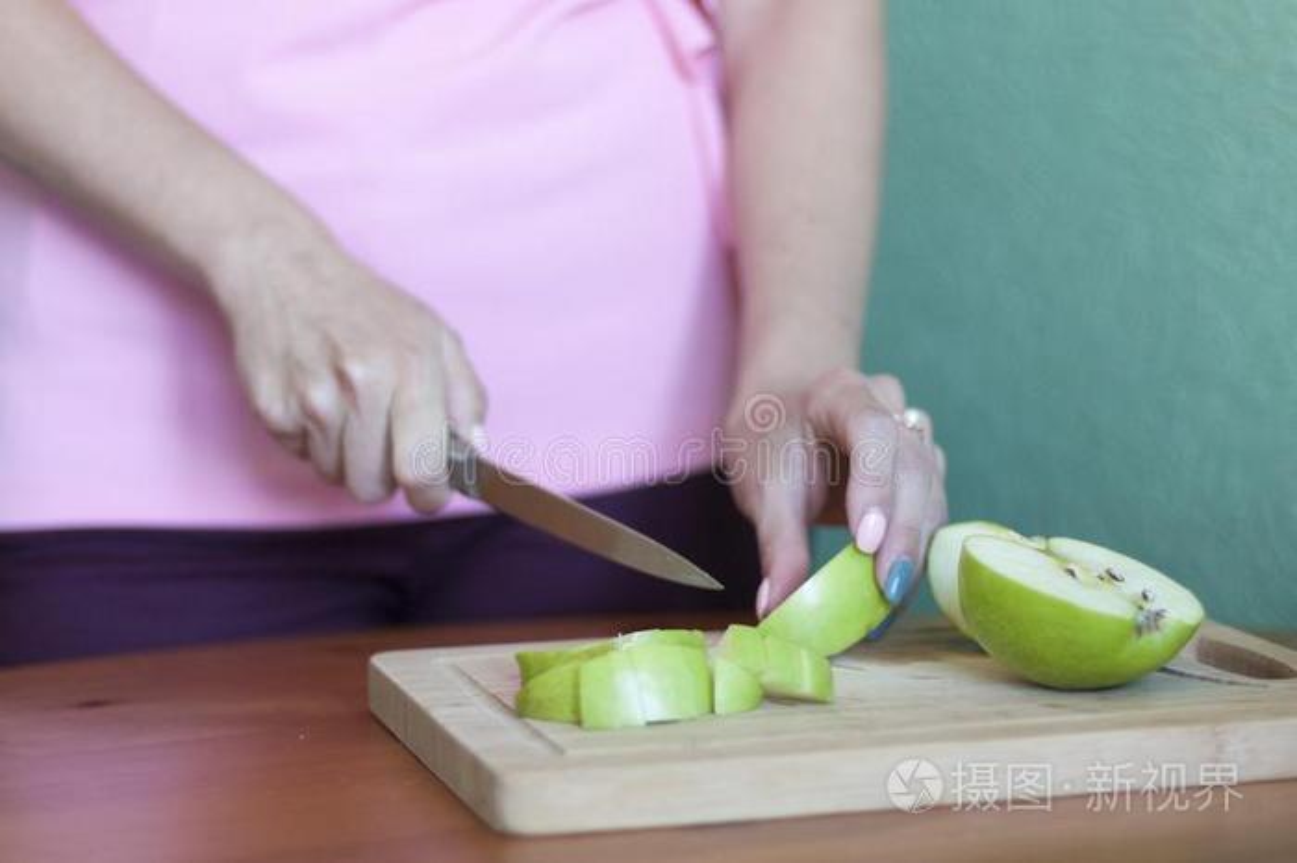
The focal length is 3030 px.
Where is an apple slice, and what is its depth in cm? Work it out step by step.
Pixel: (1071, 612)
Opposite edges: (960, 587), (1190, 636)
Size in the image = √((1190 − 960)² + (636 − 587)²) = 235 px
Real size ≈ 7.2 cm
Depth = focal length × real size / size in the image = 3030 × 7.2 / 235 = 92.8 cm
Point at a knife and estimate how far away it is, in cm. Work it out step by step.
Pixel: (567, 519)
Opposite edges: (449, 462), (721, 589)
Size in the image = √((721 − 449)² + (589 − 462)²) = 300 px
Real size ≈ 9.8 cm
Depth = focal length × real size / size in the image = 3030 × 9.8 / 300 = 99.0 cm
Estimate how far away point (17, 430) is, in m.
1.056
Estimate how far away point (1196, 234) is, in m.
1.142
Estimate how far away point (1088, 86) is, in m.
1.187
